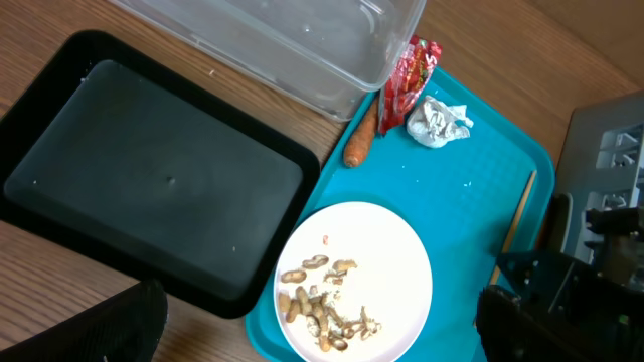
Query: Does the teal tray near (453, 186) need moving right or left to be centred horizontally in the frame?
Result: Left.
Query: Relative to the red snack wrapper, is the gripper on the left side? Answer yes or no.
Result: Yes.
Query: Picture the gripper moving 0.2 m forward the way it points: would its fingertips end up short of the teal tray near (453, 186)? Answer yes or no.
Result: Yes.
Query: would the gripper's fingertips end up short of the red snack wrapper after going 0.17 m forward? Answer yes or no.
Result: Yes.
